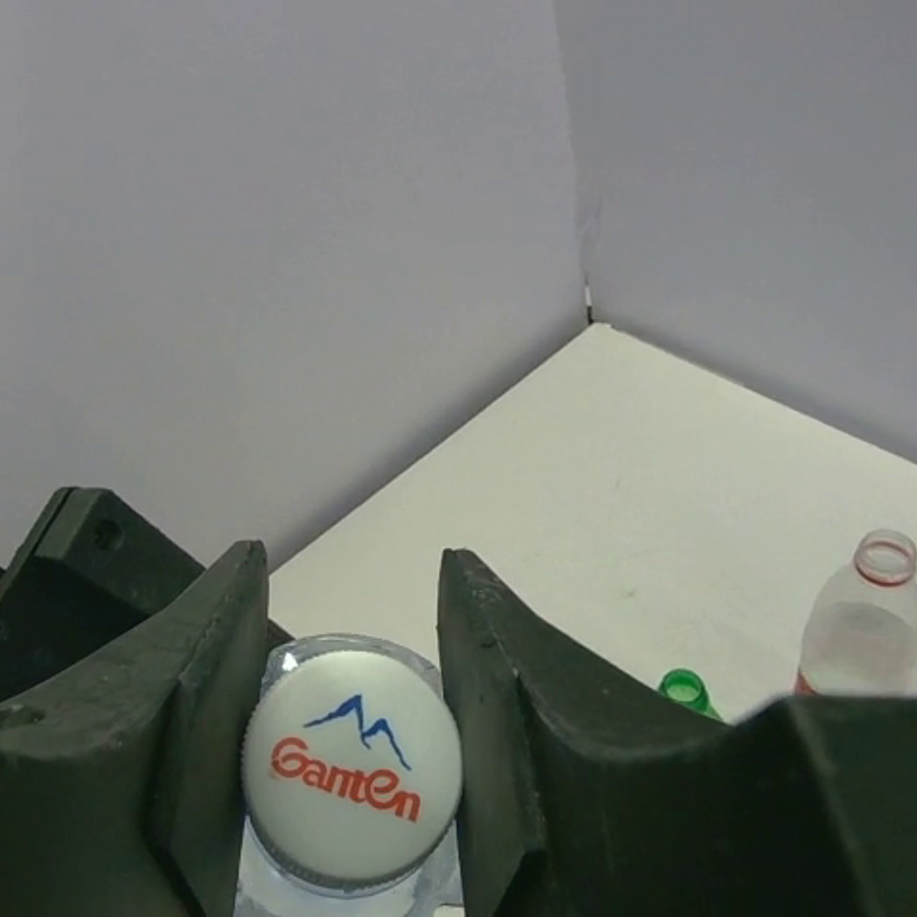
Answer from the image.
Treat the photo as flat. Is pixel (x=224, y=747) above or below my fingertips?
below
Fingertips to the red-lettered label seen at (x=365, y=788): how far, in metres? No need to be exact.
roughly 0.05 metres
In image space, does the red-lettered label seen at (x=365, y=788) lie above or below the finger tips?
below
